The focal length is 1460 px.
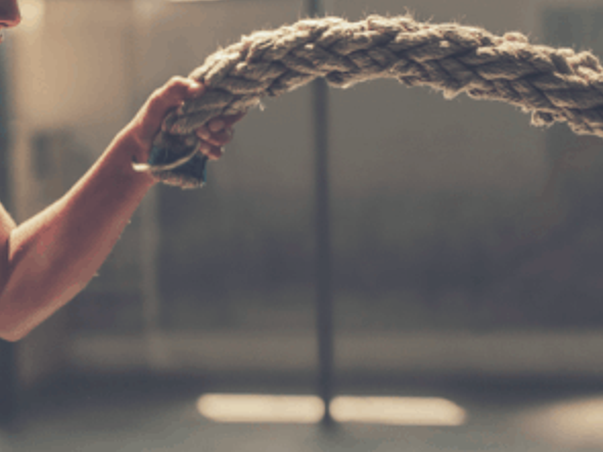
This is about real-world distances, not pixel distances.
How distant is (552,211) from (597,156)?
0.31 m

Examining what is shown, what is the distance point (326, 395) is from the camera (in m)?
5.66

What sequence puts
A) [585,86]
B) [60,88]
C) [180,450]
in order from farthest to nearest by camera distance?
[60,88]
[180,450]
[585,86]

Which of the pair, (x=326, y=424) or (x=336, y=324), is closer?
(x=326, y=424)

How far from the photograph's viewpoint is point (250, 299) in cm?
693

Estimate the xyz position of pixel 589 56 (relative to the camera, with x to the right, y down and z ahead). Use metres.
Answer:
(0.17, -0.10, 0.90)

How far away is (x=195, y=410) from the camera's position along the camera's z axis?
20.2ft

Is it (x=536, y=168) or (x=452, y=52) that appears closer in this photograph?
(x=452, y=52)

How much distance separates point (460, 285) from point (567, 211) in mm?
578

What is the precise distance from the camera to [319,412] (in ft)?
19.6

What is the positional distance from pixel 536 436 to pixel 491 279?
1.48m

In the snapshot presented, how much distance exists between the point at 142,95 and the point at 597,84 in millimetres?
5925

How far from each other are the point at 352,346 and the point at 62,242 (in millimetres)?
5769

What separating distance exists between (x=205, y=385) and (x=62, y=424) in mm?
1192

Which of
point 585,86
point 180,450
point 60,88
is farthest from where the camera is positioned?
point 60,88

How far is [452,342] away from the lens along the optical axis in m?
6.81

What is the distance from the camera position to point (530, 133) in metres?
6.67

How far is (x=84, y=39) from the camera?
661cm

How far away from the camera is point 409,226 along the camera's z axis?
6887 millimetres

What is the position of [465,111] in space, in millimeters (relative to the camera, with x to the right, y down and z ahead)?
(720, -509, 6695)

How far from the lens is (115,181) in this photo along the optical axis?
1163 millimetres

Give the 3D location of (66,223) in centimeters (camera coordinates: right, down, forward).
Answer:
(-19, 0, 119)

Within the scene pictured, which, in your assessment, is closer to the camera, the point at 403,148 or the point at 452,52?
the point at 452,52
